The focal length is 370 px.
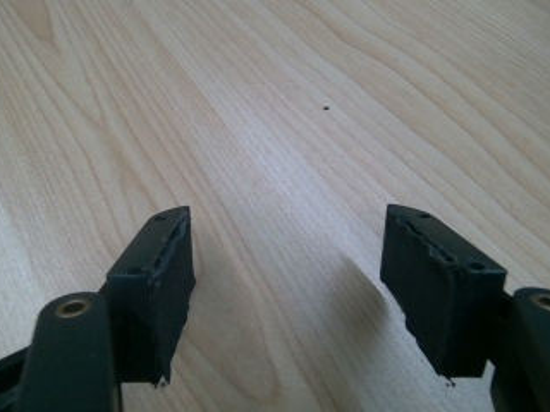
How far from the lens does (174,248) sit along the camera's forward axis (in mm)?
75

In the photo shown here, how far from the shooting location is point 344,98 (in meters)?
0.15

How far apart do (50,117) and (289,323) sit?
10.7cm

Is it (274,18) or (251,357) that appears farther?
(274,18)

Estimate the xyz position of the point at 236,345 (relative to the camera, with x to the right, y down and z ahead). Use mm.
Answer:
(-10, 38, 100)

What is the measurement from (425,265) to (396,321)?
4.0cm

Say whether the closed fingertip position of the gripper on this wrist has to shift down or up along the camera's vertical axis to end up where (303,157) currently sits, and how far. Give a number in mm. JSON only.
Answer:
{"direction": "up", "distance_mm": 24}

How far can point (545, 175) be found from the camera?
14.1 cm

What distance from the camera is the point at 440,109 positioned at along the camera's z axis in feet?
0.50

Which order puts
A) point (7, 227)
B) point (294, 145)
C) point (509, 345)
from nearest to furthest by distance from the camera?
1. point (509, 345)
2. point (7, 227)
3. point (294, 145)

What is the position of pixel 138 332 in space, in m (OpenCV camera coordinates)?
(-0.024, 0.022, 0.064)

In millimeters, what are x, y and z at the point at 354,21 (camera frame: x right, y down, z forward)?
(36, -85, 172)

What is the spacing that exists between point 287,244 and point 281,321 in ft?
0.08

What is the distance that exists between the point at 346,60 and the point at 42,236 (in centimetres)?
13.2

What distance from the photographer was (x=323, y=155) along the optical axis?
0.13m

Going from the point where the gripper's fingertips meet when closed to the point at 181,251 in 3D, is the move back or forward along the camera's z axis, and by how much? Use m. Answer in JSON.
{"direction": "back", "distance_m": 0.033}

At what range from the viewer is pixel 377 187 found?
13.0 cm

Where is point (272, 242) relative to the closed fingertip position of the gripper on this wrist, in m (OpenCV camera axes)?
(-0.004, 0.005, 0.003)

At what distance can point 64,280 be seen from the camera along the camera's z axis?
4.02 inches

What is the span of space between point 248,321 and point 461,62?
14.5 centimetres

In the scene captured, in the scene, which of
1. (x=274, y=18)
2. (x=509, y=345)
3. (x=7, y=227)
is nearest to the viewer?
(x=509, y=345)

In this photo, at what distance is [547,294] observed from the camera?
6.5cm

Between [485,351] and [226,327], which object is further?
[226,327]

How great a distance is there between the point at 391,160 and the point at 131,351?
107 millimetres

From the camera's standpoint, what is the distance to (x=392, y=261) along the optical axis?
0.09 meters

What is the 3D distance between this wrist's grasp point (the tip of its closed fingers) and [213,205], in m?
0.03

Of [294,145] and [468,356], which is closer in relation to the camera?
[468,356]
